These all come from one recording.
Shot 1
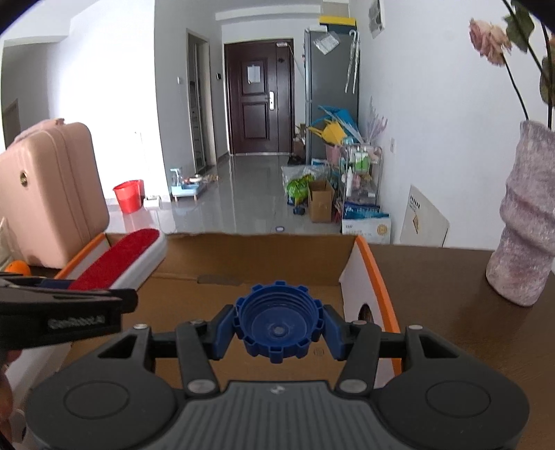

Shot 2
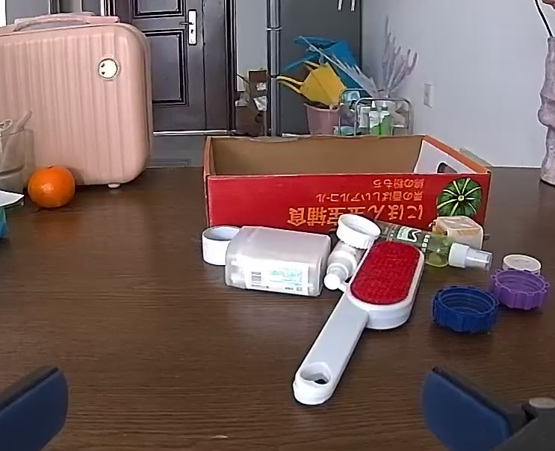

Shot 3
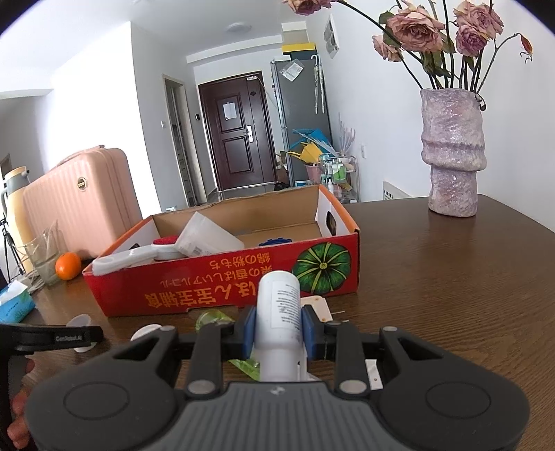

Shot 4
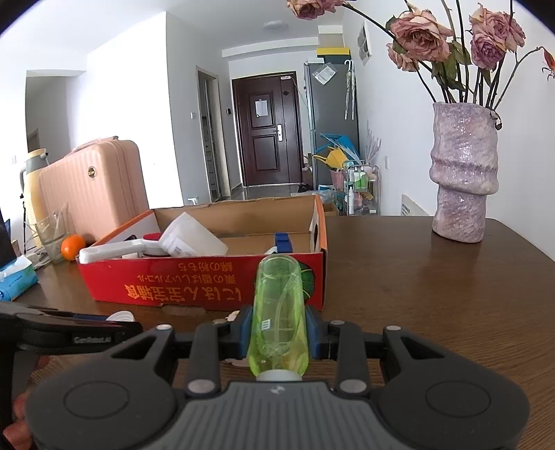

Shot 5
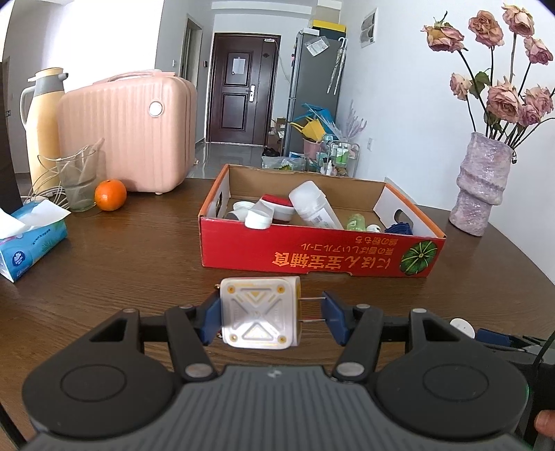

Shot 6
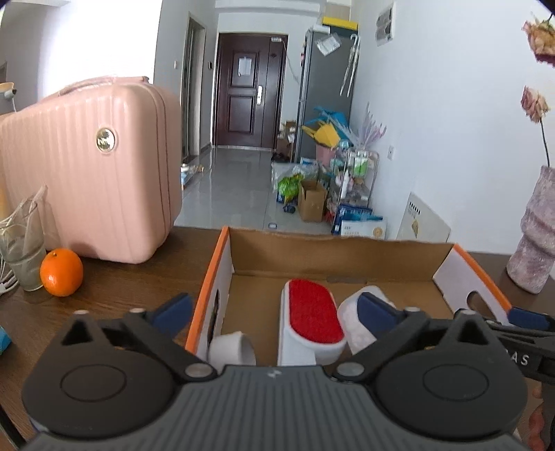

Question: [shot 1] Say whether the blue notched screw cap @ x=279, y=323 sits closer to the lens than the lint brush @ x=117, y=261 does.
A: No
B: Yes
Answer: B: Yes

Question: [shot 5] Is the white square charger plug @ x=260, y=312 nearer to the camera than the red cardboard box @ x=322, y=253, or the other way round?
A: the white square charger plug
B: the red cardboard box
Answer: A: the white square charger plug

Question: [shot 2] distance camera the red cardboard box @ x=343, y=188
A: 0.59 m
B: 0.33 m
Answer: A: 0.59 m

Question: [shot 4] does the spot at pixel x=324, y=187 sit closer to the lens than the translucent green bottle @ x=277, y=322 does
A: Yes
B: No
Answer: B: No

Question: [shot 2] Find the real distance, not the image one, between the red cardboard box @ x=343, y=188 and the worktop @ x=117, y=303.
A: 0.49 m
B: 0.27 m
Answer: B: 0.27 m

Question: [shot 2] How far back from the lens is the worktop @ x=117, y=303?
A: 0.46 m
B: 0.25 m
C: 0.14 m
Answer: A: 0.46 m

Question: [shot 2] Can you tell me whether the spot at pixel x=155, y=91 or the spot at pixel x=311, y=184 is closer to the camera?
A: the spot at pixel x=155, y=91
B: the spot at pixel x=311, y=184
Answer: B: the spot at pixel x=311, y=184

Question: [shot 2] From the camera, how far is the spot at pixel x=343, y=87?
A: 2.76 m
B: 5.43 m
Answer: A: 2.76 m

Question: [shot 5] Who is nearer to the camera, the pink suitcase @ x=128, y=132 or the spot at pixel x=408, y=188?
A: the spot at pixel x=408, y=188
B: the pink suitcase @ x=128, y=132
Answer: B: the pink suitcase @ x=128, y=132

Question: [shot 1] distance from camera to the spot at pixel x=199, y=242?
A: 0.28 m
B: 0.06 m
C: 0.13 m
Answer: A: 0.28 m

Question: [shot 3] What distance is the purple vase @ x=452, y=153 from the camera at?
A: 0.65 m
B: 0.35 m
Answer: B: 0.35 m

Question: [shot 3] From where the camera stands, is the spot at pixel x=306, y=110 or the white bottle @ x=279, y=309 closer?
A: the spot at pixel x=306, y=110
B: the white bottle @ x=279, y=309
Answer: B: the white bottle @ x=279, y=309

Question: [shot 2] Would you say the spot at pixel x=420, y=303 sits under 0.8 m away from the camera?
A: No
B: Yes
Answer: B: Yes

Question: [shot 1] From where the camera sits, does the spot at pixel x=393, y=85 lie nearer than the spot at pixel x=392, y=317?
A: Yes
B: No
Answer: B: No

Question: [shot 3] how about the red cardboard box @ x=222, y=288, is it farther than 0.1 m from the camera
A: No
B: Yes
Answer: B: Yes

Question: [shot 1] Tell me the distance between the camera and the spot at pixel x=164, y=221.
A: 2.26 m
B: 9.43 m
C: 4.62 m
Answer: A: 2.26 m

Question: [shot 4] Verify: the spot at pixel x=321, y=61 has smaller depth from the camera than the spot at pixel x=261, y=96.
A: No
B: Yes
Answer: B: Yes

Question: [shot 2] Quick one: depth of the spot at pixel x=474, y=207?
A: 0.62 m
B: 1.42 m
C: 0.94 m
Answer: A: 0.62 m

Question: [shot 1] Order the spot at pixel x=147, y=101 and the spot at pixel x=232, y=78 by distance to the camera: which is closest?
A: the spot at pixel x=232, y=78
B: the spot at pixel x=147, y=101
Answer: B: the spot at pixel x=147, y=101

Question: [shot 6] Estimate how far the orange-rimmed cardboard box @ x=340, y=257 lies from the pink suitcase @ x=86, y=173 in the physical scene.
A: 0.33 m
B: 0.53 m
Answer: A: 0.33 m

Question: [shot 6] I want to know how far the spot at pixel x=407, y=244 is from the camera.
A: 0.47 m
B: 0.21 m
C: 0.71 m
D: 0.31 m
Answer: D: 0.31 m

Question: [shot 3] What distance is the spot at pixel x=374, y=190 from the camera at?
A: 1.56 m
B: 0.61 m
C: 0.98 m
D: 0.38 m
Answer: A: 1.56 m

